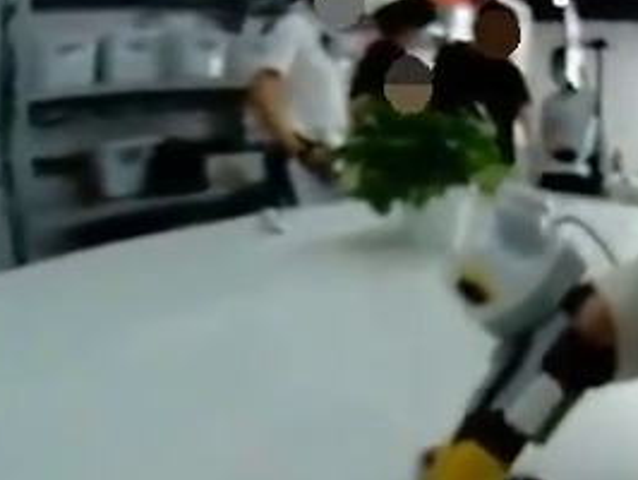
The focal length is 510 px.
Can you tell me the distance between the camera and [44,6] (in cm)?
210.9

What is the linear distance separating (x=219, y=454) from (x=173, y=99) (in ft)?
8.687

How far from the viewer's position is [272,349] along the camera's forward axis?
56.2cm

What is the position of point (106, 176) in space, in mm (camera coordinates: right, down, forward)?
(-1006, -328, 2272)

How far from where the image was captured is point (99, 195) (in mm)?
2333

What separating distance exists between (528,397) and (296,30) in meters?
1.612

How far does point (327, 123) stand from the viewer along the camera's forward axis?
1.739m

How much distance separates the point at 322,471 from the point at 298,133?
52.27 inches

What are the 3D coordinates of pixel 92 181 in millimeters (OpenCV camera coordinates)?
(-1201, -345, 2517)

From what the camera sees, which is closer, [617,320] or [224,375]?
[617,320]

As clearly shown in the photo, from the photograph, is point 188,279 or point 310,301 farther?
point 188,279

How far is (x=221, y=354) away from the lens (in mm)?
550

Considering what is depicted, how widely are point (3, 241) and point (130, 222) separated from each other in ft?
2.296

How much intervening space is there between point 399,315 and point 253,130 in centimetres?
261.9

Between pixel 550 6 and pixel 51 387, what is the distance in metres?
5.677

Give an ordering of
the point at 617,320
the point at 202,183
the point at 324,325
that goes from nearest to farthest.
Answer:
1. the point at 617,320
2. the point at 324,325
3. the point at 202,183

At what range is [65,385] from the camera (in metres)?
0.482

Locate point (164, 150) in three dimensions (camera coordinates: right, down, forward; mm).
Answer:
(-758, -456, 2408)

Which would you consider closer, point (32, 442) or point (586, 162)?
point (32, 442)

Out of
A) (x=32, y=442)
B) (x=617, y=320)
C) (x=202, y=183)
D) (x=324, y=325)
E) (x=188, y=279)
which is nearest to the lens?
(x=617, y=320)

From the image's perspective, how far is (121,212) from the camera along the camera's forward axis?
222.5cm

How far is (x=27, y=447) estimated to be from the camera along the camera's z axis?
369 mm

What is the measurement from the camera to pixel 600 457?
33.0 cm
